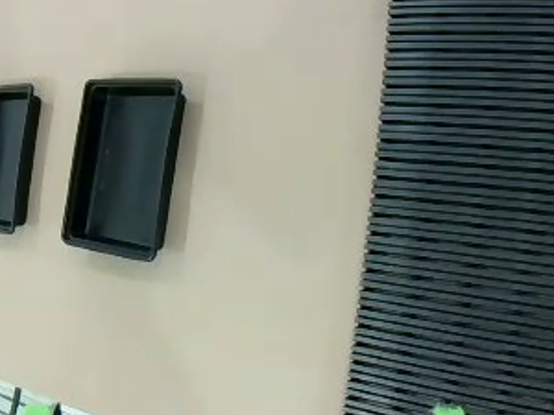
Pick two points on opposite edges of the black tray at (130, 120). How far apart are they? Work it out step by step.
True size ≈ 19.0 cm
Edges: (110, 253), (136, 80)
Size in pixels = sqrt((136 - 110)^2 + (253 - 80)^2) = 175 px
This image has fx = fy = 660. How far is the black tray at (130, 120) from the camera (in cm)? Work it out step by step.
Distance from the camera = focal length * true size / size in pixels = 660 * 19.0 / 175 = 71.7 cm
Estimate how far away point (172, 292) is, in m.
0.687
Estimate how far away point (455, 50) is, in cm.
51.1
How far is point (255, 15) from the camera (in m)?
0.642
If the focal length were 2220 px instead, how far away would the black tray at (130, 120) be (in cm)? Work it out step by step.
Distance from the camera = focal length * true size / size in pixels = 2220 * 19.0 / 175 = 241.0 cm
